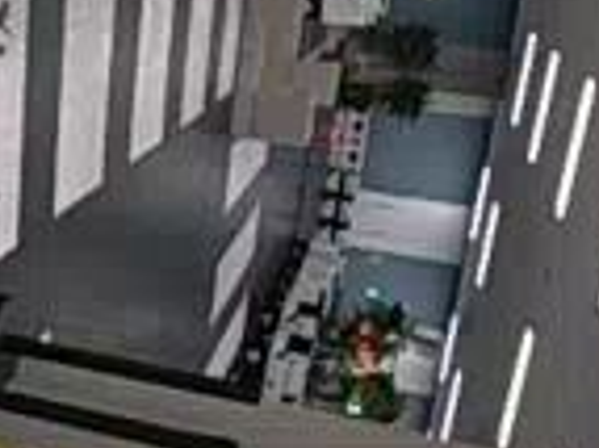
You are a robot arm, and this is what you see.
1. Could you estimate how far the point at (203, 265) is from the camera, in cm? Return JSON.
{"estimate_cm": 653.6}
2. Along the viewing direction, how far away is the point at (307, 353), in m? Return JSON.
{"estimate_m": 10.248}
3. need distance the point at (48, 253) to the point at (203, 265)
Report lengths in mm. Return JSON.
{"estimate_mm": 3253}
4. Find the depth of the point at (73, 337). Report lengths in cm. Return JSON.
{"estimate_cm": 379.6}
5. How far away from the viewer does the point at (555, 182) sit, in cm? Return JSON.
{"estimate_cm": 935.2}
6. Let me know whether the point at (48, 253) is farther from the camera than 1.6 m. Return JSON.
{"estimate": true}
